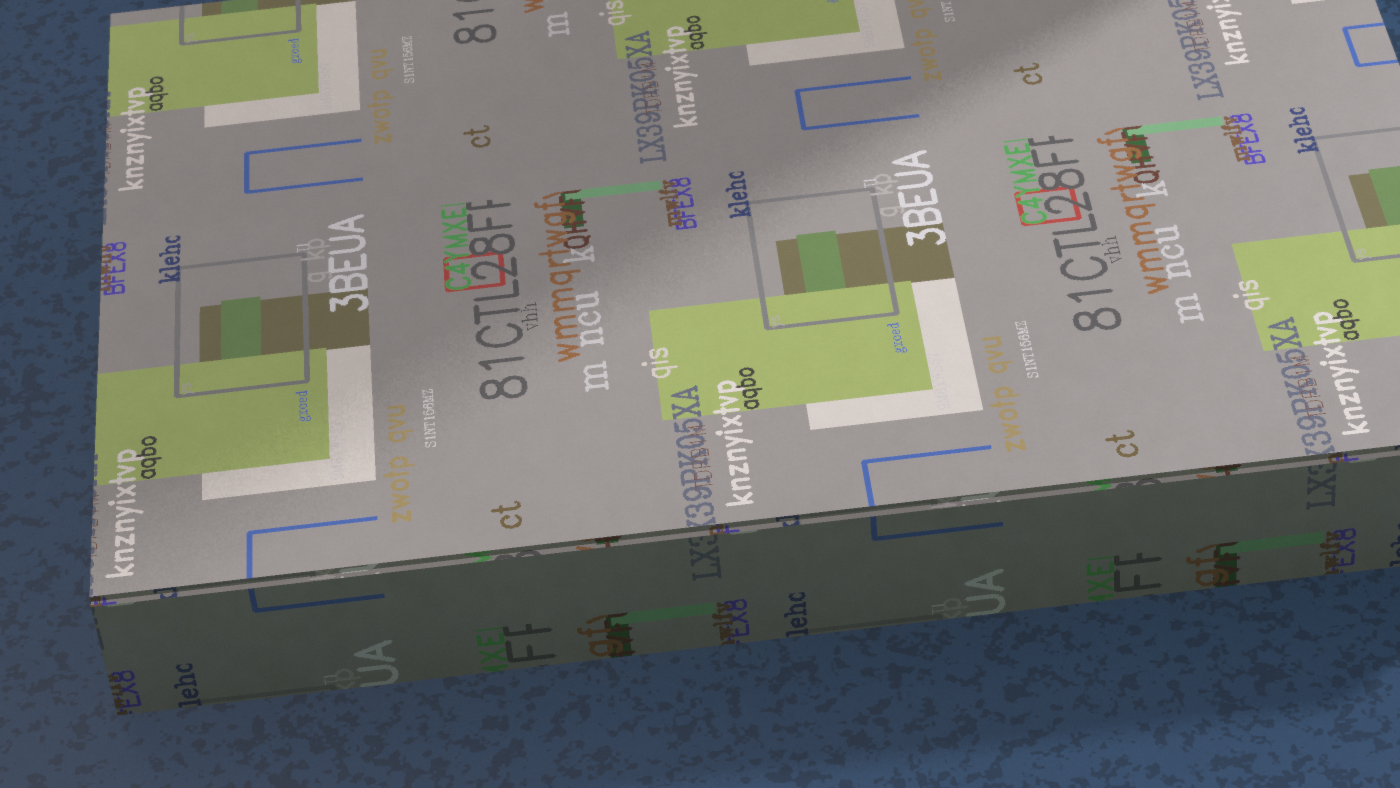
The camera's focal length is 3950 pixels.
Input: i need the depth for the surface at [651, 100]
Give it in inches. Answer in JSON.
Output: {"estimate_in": 24.1}
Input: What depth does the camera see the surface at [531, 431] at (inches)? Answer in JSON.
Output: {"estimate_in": 22.0}
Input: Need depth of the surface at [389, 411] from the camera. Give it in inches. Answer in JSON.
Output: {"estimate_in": 22.2}
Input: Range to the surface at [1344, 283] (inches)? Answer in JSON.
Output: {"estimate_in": 22.4}
